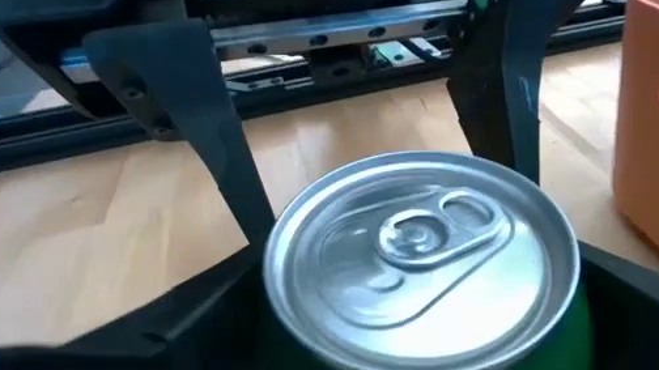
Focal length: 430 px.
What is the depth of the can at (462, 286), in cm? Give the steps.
Physical size: about 5.5 cm
Edge pixels: (266, 286), (578, 286)
Apparent size = 578 - 266 = 312 px
Depth = focal length * physical size / apparent size = 430 * 5.5 / 312 = 7.6 cm
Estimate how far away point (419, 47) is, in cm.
40.9
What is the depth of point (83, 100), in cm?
13.0
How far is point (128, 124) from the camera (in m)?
0.37
